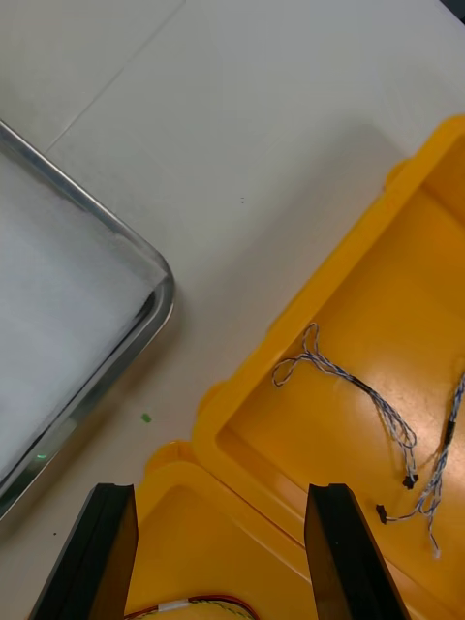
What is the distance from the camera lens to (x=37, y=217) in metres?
0.289

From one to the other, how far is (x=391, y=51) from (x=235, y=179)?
0.183 meters

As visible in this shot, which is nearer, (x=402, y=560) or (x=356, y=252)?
(x=356, y=252)

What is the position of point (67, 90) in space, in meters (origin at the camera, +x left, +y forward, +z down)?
(0.123, 0.297, -0.172)

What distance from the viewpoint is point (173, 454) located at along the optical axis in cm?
28.9

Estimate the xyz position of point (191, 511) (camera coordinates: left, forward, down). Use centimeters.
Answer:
(2.6, 30.0, 15.9)

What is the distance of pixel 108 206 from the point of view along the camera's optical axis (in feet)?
0.982

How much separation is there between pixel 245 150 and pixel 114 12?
0.151 m

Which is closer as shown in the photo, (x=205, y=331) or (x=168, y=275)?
(x=168, y=275)

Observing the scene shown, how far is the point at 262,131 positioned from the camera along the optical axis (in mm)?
315

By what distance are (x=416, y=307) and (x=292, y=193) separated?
0.144 metres

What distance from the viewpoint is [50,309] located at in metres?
0.287

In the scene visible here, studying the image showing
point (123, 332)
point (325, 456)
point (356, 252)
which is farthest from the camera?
point (325, 456)

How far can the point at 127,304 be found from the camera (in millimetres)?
293

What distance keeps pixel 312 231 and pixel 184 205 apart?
0.353 feet

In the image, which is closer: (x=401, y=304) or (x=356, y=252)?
(x=356, y=252)

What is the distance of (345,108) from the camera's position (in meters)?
0.324

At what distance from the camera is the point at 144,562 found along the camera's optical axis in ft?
0.965

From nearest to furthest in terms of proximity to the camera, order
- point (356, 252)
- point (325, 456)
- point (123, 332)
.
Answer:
point (356, 252) < point (123, 332) < point (325, 456)

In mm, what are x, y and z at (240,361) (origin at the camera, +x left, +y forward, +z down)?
(-13, 311, 42)

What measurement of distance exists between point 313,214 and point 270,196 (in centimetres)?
3.9

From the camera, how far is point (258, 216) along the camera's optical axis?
0.314m

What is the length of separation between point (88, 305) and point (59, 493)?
147 mm
